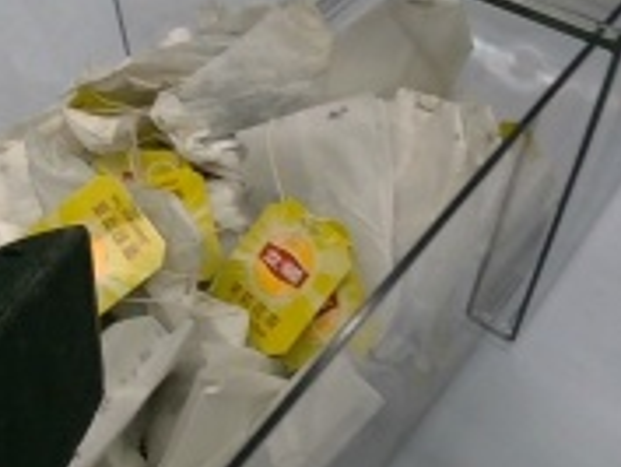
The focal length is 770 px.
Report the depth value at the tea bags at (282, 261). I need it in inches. around 7.3 in
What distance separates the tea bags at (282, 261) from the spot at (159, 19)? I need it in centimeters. around 9.9 cm
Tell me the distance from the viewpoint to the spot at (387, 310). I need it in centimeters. around 13.0 cm
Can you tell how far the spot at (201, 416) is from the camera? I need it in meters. around 0.154 m
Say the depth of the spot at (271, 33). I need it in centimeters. around 21.7 cm
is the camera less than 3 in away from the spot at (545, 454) no
